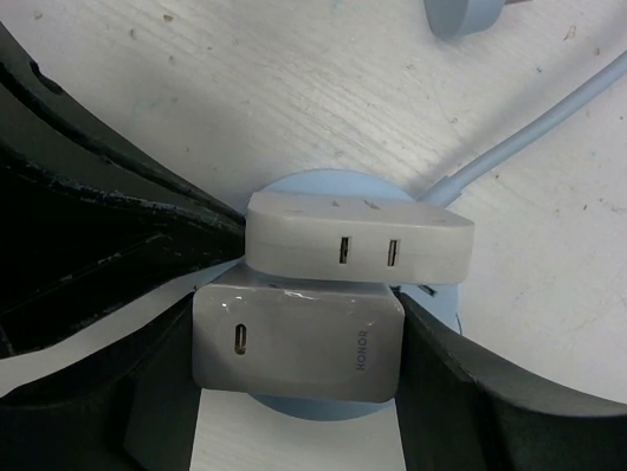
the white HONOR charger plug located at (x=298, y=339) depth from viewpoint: 4.7 inches.
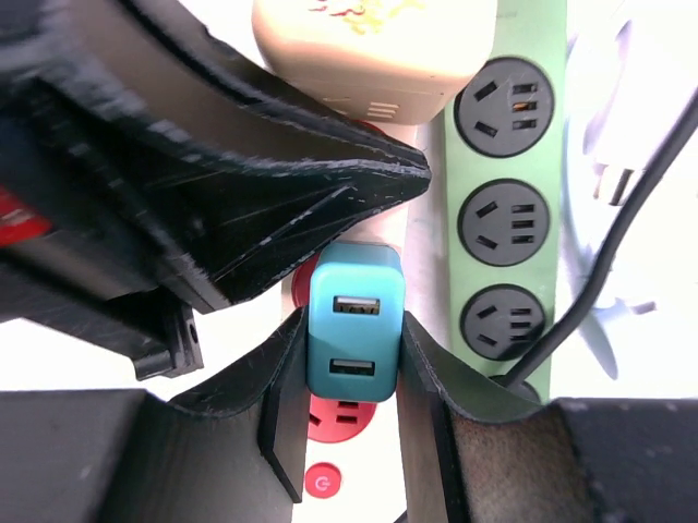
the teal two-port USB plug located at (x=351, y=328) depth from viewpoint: 4.7 inches.
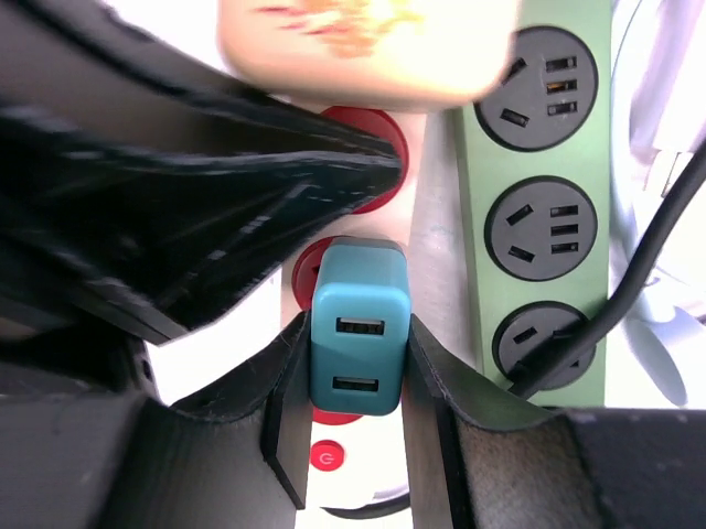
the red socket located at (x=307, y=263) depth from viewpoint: 6.2 inches.
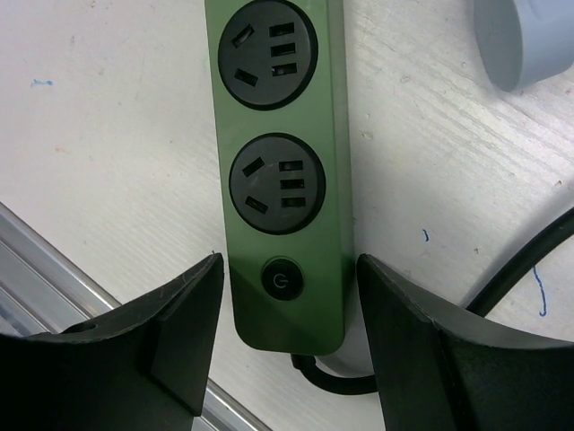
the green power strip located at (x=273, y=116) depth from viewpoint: 4.8 inches.
